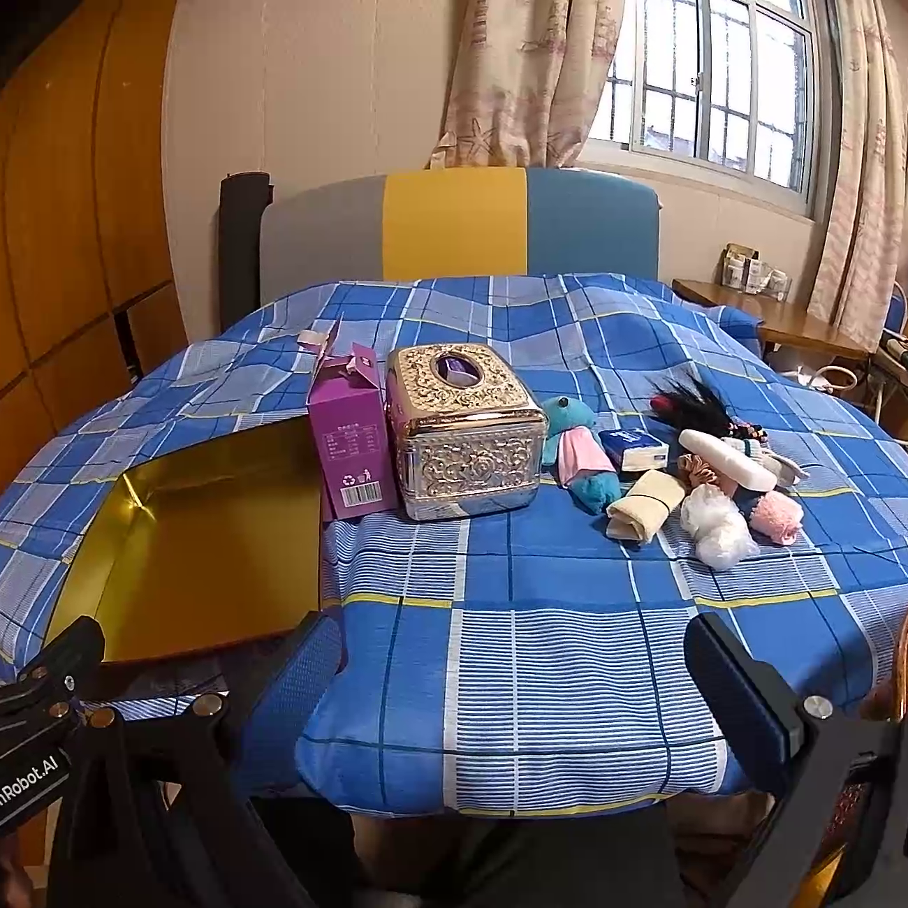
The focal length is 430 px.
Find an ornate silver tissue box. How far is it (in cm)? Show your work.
Position in the image: (468, 424)
Edges: (392, 436), (546, 420)
Size in the image = √((546 − 392)² + (436 − 420)²) = 155 px
Actual size ≈ 12.3 cm
Distance from the camera = focal length × actual size ÷ size in the image = 430 × 12.3 ÷ 155 = 34.1 cm
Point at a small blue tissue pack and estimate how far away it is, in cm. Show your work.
Position in the image: (634, 452)
Edges: (605, 450), (668, 450)
Size in the image = 668 − 605 = 63 px
Actual size ≈ 6.6 cm
Distance from the camera = focal length × actual size ÷ size in the image = 430 × 6.6 ÷ 63 = 45.0 cm
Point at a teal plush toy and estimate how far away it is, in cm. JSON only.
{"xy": [573, 449], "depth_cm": 41.7}
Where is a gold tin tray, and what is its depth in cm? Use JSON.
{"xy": [200, 550], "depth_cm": 32.9}
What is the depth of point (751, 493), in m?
0.370
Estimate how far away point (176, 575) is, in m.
0.302
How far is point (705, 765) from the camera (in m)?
0.210
